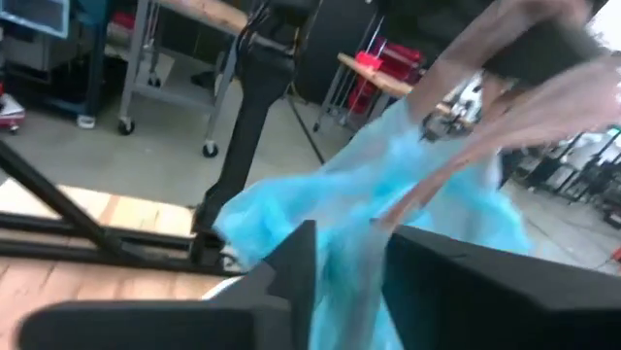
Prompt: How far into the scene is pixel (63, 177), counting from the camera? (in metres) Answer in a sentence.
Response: Looking through the camera, pixel (63, 177) is about 1.632 metres away.

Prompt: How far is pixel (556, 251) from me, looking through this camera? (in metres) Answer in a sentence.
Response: Pixel (556, 251) lies at roughly 3.692 metres from the camera.

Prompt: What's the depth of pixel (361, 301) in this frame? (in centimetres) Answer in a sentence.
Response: Pixel (361, 301) has a depth from the camera of 11.0 centimetres.

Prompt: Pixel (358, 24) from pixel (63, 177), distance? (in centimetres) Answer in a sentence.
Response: The distance separating pixel (358, 24) and pixel (63, 177) is roughly 345.4 centimetres.

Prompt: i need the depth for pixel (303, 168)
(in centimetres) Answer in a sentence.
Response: Seen from the camera, pixel (303, 168) lies at a depth of 292.8 centimetres.

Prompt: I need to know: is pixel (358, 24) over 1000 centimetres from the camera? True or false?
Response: false

